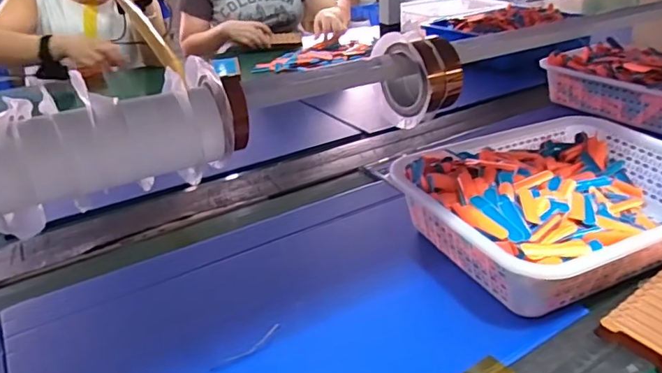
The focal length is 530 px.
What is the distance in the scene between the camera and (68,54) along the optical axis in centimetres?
113.5

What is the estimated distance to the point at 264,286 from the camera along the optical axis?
0.565 m

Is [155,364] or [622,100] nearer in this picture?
[155,364]

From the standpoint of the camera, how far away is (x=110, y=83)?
4.286ft

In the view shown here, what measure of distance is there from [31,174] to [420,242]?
1.324 feet

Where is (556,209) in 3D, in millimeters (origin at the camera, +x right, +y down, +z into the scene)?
(228, 23, 530)

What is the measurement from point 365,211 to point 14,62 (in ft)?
3.148

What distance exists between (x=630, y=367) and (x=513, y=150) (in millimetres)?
319

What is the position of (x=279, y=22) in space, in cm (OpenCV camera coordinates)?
(-14.9, -48.0, 152.4)

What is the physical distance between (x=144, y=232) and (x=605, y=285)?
0.525 meters

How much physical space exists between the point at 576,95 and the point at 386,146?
1.205 feet

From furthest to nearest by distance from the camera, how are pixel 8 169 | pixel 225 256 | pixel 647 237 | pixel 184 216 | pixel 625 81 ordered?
pixel 625 81 → pixel 184 216 → pixel 225 256 → pixel 647 237 → pixel 8 169

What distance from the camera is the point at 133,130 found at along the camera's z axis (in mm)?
510

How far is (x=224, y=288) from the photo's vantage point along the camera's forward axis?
560 mm

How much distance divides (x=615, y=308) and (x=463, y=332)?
0.146 meters

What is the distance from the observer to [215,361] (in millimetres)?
477

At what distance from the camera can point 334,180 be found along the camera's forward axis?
30.57 inches

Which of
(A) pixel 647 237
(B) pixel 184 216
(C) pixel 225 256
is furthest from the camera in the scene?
(B) pixel 184 216

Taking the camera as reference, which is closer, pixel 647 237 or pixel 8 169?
pixel 8 169

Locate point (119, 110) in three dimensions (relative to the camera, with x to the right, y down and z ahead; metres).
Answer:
(-0.204, -0.074, 0.513)

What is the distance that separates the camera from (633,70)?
87.5 cm

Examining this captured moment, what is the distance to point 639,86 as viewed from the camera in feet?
2.750

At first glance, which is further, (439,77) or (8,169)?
(439,77)
